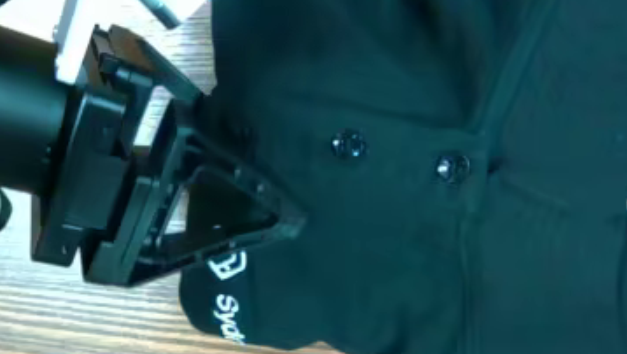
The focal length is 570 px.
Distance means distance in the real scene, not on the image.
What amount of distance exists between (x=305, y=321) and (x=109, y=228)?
137 millimetres

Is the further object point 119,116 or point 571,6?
point 571,6

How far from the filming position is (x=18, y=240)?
0.32 m

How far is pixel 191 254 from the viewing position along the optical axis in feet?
0.68

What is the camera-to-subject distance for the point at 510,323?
0.878 feet

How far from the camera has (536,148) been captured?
0.27 meters

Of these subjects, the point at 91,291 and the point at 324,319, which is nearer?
the point at 324,319

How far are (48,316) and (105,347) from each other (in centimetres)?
4.2

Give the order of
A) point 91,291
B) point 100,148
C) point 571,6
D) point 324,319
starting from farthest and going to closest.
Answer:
point 91,291, point 324,319, point 571,6, point 100,148

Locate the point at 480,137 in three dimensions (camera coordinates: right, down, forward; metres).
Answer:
(0.074, -0.017, 0.271)

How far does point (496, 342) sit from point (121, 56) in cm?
20.4

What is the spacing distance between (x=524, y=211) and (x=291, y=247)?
0.11 metres

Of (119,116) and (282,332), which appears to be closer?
(119,116)

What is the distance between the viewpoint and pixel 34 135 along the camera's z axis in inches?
6.72

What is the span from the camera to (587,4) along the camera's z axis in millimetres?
263

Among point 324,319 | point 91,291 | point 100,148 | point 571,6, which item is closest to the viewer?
point 100,148

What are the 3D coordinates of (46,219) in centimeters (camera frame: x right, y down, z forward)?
(-8.7, 1.4, 17.4)

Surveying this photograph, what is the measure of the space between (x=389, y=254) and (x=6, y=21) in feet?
0.84

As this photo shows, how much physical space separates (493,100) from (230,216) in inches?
5.14

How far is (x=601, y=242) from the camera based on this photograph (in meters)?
0.26

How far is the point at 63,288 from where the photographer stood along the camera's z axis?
12.40 inches

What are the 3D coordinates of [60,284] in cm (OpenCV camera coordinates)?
(-15.0, 6.4, 31.5)

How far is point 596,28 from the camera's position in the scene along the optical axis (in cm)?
26.3
